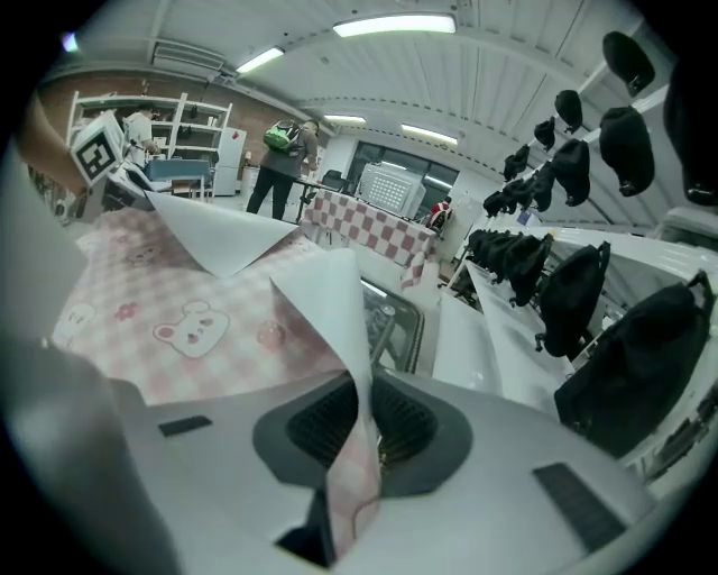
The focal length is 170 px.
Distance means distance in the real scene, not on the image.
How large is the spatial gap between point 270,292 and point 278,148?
1991 millimetres

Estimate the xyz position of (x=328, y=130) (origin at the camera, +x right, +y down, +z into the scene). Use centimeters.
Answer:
(-119.8, -507.3, 432.3)

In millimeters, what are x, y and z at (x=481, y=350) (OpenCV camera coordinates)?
(930, 518, 1140)

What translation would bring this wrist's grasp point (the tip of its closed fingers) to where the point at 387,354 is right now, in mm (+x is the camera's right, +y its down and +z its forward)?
(39, 44, 121)

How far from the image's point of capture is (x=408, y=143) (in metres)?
4.085

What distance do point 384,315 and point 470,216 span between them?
4.891 meters

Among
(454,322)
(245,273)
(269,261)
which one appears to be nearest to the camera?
(245,273)

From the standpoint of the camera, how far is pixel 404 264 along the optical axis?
3.233 feet

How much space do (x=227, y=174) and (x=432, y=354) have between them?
15.861 feet

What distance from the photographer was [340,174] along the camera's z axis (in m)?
2.871

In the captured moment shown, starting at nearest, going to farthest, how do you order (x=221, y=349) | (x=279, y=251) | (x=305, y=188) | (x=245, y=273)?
(x=221, y=349)
(x=245, y=273)
(x=279, y=251)
(x=305, y=188)

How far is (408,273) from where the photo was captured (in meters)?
0.926

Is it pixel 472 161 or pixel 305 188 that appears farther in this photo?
pixel 472 161

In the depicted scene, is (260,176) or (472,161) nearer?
(260,176)

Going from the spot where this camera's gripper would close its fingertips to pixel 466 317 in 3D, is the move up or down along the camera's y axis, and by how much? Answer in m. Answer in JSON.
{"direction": "down", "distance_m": 0.264}

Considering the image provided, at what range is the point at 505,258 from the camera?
19.57 inches

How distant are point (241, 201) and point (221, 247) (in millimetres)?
3984

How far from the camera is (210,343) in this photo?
142 mm

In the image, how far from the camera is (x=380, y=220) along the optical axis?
958 millimetres

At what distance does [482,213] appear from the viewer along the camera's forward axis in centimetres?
371.9

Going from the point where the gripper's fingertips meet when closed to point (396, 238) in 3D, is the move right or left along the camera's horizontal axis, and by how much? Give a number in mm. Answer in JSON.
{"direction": "right", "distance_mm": 192}

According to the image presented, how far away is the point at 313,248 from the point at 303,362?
12.33 inches

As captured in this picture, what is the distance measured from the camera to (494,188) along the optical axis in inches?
138.50

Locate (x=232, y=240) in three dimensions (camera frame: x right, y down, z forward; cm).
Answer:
(-27.2, -9.3, 29.1)

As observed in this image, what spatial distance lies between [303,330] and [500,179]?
5.714 m

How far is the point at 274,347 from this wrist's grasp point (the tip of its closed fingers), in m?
0.118
